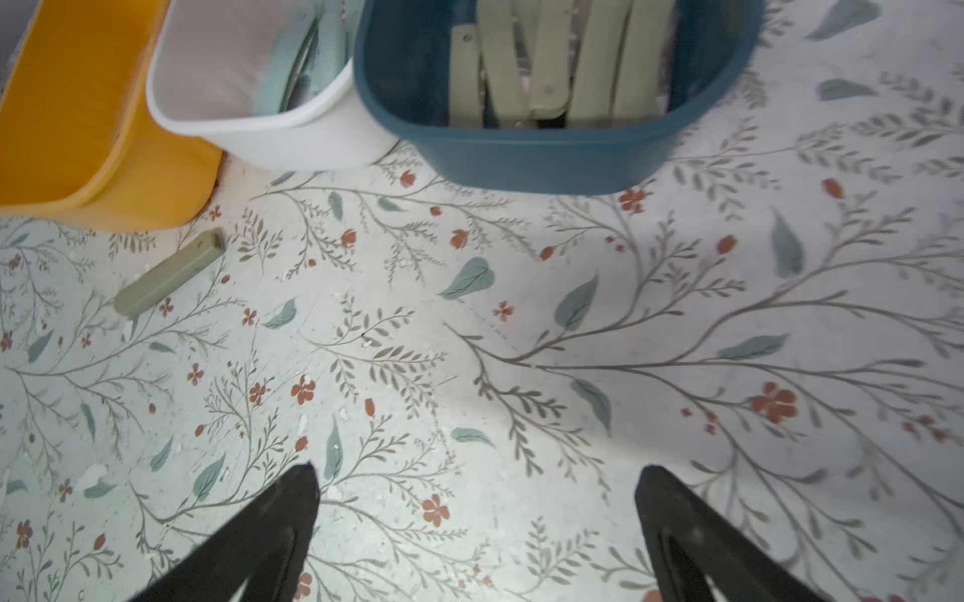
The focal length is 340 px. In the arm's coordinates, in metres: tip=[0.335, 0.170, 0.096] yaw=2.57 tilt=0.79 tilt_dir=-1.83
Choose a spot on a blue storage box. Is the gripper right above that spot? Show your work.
Blue storage box: at (557, 161)
Where the gripper would land: (525, 448)
Gap right in the image ~ 0.025 m
Gap up in the image ~ 0.110 m
Image right, in the arm's axes = (cos(yaw), sin(yaw)) = (cos(2.57), sin(2.57)) = (-0.841, 0.541)
Image up, in the arm's axes = (-sin(yaw), cos(yaw)) = (-0.541, -0.841)
Move = gap right * image right + gap up * image up = 0.025 * (-0.841, 0.541) + 0.110 * (-0.541, -0.841) = (-0.081, -0.079) m
Goal = tip + move = (0.335, 0.170) + (-0.081, -0.079) = (0.254, 0.091) m
Distance to move = sqrt((-0.081)**2 + (-0.079)**2) = 0.113 m
Lined up (within 0.02 m)? 0.113 >= 0.02, so no
